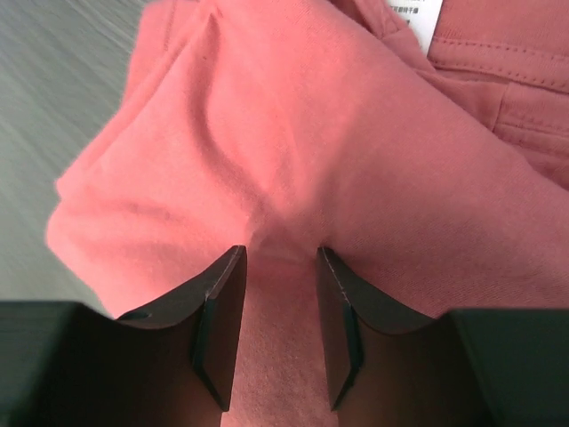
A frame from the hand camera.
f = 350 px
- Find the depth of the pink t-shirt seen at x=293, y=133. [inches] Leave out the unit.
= 5.2
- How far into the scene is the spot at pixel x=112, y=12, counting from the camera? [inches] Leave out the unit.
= 7.5
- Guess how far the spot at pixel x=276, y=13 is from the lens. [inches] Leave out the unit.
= 5.0
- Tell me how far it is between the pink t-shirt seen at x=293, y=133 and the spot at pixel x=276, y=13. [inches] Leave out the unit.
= 1.7
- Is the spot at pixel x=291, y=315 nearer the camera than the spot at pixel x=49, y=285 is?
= yes
